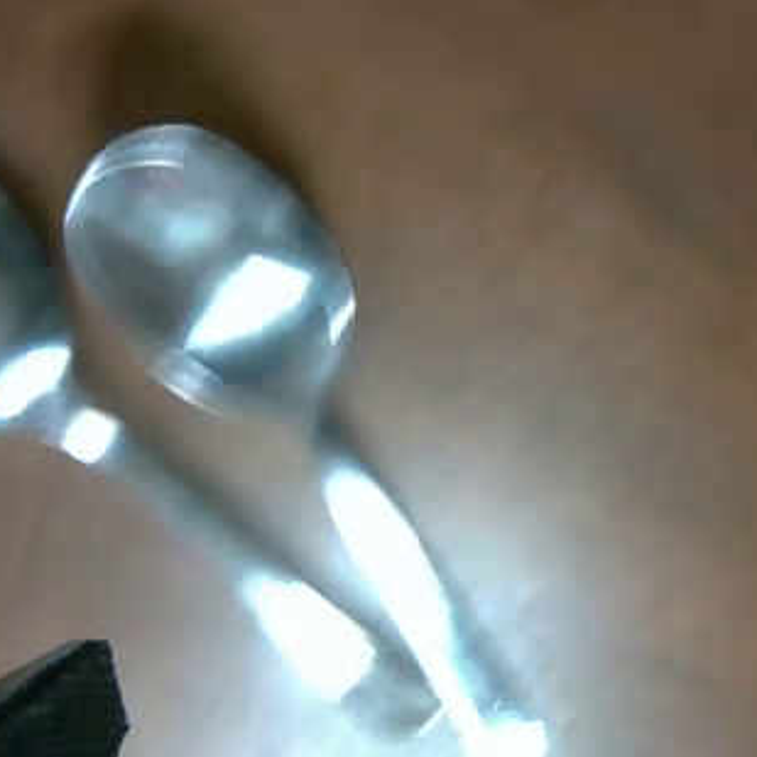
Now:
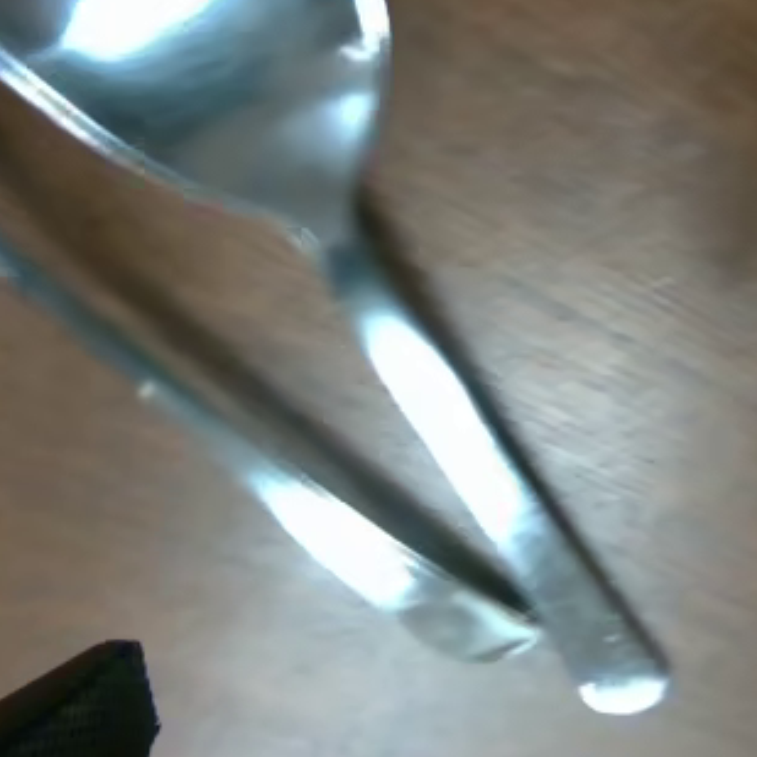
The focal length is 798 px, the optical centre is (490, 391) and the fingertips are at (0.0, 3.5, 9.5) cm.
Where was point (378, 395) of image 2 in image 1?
[334, 525]
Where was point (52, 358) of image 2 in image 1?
[111, 517]
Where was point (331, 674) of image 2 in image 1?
out of view
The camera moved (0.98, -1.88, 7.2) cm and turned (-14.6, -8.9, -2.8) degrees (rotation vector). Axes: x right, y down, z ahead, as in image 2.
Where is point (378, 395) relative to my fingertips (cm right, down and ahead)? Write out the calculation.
Match in image 1: (334, 525)
Lens distortion: small
Corrected for the turn = (334, 525) rotated by (14.6, 8.9, 2.8) degrees = (460, 315)
Shift in x = 460 - 378 = 82 px
Pixels from centre = 460 - 490 = -30 px
Depth = (focal length * move right - pixels from centre * move ahead) / shift = (798 * 0.98 - (-30) * 7.2) / 82 = (782.04 - (-216)) / 82 = 998.04 / 82 = 12.2 cm
Right of the camera = (x - centre x) * depth / focal length = (378 - 490) * 12.2 / 798 = -1.7 cm
Down from the camera = (y - centre y) * depth / focal length = (395 - 391) * 12.2 / 798 = 0.1 cm
Offset = (right, down, depth) - fingertips = (-1.7, 0.1, 12.2) - (0.0, 3.5, 9.5) = (-1.7, -3.4, 2.7) cm
Is that point where the fingertips would close? no
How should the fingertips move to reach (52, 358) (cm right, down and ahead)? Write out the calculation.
Match in image 1: (111, 517)
Lens distortion: small
Corrected for the turn = (111, 517) rotated by (14.6, 8.9, 2.8) degrees = (255, 296)
Shift in x = 255 - 52 = 203 px
Pixels from centre = 255 - 490 = -235 px
Depth = (focal length * move right - pixels from centre * move ahead) / shift = (798 * 0.98 - (-235) * 7.2) / 203 = (782.04 - (-1692)) / 203 = 2474.04 / 203 = 12.2 cm
Right of the camera = (x - centre x) * depth / focal length = (52 - 490) * 12.2 / 798 = -6.7 cm
Down from the camera = (y - centre y) * depth / focal length = (358 - 391) * 12.2 / 798 = -0.5 cm
Offset = (right, down, depth) - fingertips = (-6.7, -0.5, 12.2) - (0.0, 3.5, 9.5) = (-6.7, -4.0, 2.7) cm
Is that point where the fingertips would close? no
